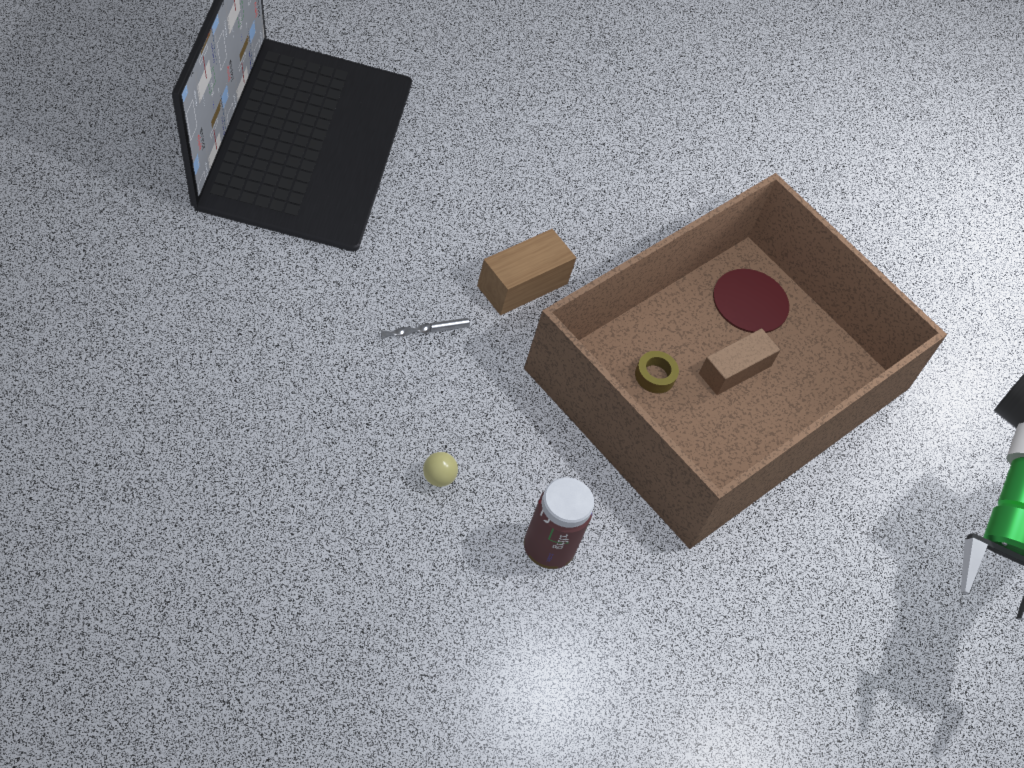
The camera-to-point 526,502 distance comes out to 1.77 metres.
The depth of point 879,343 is 1.95 metres.
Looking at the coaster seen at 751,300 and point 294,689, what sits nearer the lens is point 294,689.
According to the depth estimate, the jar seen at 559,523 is 1.64 metres from the camera.
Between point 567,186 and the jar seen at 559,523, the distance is 0.58 metres.
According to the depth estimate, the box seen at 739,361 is 1.88 metres from the camera.
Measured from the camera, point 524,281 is 1.87 metres away.
